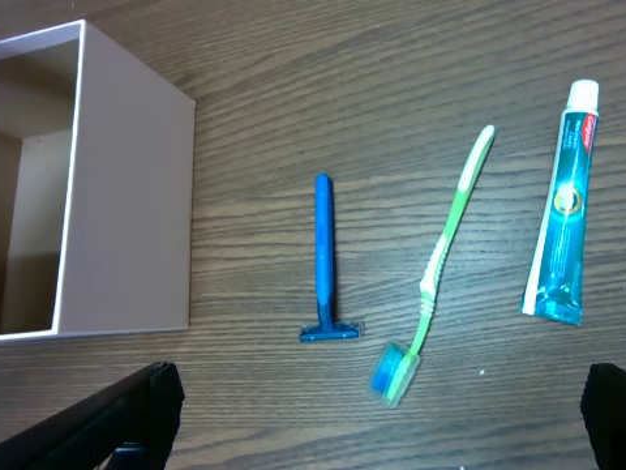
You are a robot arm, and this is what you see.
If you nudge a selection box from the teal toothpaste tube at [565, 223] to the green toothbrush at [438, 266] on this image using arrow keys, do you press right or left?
left
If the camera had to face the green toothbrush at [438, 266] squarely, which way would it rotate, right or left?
right
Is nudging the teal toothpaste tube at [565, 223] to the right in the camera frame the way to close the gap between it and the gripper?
no
